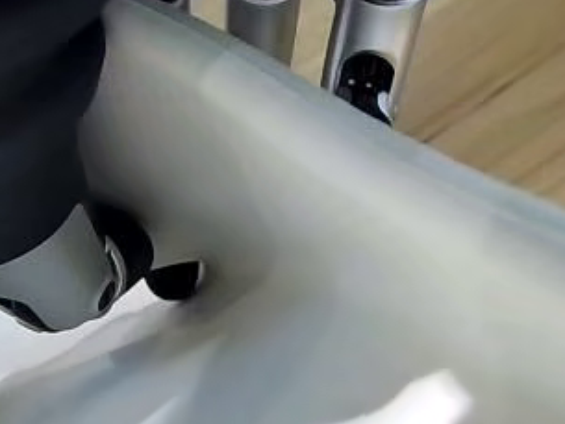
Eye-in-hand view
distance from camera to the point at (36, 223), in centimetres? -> 7.8cm
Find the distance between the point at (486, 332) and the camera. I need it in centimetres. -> 9.6cm
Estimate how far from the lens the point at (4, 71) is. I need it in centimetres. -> 5.8cm
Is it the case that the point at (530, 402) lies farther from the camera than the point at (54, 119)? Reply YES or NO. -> YES
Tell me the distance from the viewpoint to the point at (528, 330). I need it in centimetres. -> 9.5cm
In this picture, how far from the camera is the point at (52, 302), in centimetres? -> 9.5cm
